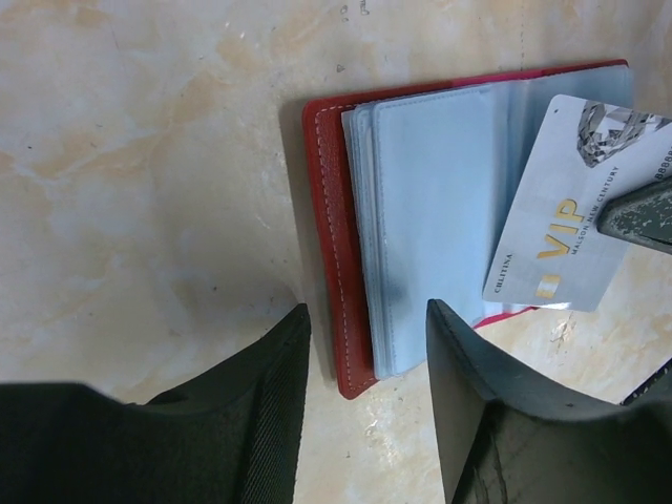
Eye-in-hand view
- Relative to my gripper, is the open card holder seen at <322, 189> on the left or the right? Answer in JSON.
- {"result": "left"}
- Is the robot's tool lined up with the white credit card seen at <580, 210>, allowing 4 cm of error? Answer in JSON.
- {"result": false}
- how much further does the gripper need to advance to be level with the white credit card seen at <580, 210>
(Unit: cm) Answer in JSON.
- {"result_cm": 4.8}
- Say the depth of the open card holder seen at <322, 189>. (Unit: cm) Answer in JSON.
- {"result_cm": 13.7}
